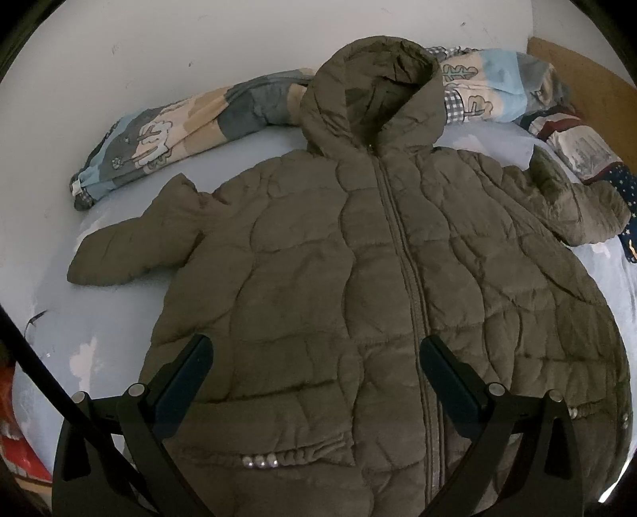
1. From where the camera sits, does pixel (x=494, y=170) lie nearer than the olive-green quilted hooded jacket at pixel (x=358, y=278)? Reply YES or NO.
NO
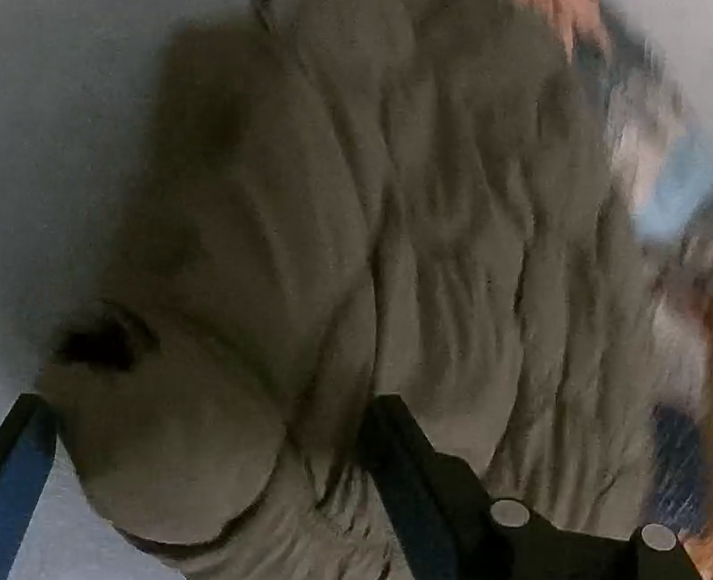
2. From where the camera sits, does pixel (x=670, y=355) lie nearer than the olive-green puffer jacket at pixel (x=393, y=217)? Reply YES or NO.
NO
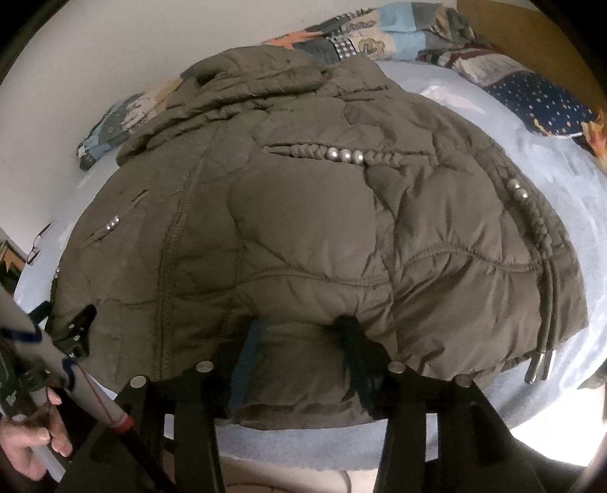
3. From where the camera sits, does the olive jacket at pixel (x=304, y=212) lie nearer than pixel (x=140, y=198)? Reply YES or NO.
YES
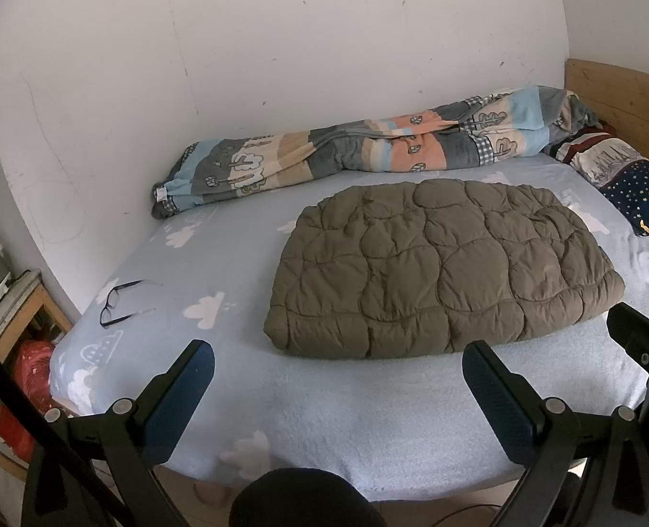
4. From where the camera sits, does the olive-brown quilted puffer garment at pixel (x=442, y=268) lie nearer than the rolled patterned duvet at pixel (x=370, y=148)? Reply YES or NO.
YES
